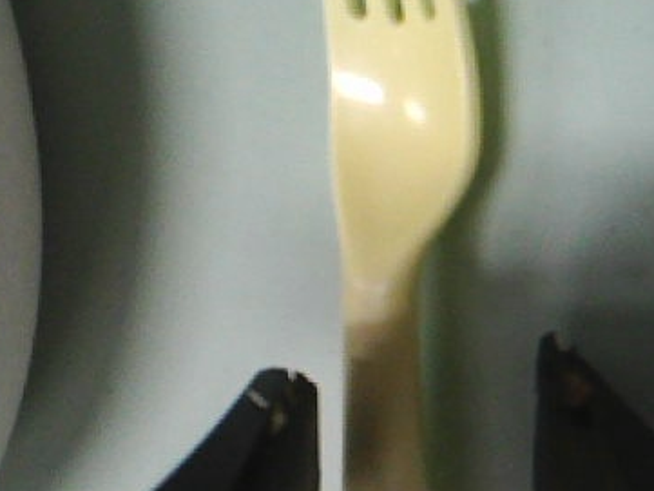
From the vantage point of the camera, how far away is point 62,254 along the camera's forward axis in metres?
0.171

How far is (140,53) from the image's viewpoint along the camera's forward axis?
152 millimetres

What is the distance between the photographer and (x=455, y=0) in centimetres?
11.7

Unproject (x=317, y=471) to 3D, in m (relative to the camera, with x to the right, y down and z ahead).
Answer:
(-0.001, 0.029, 0.117)

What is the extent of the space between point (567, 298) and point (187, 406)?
0.074m

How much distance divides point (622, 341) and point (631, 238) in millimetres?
15

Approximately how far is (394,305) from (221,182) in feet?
0.125

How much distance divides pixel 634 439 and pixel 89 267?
4.31 inches

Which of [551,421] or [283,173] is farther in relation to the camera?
[283,173]

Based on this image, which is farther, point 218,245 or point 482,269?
point 218,245

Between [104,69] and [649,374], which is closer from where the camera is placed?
[649,374]

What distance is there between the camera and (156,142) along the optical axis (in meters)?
0.154

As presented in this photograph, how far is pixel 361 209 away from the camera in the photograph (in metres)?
0.131

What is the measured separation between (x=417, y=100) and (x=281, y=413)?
0.159 ft

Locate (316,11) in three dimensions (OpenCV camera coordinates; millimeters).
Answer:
(-2, -35, 133)

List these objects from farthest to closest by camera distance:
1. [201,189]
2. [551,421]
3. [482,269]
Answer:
[201,189]
[482,269]
[551,421]

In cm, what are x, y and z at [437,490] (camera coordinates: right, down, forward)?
(1.7, 3.8, 14.1)

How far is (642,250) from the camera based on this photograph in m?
0.116

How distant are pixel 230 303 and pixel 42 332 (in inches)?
1.80

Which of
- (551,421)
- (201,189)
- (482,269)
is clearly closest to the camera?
(551,421)

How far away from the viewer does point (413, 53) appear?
12.2cm

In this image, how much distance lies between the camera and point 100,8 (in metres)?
0.154

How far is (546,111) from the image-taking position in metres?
0.118
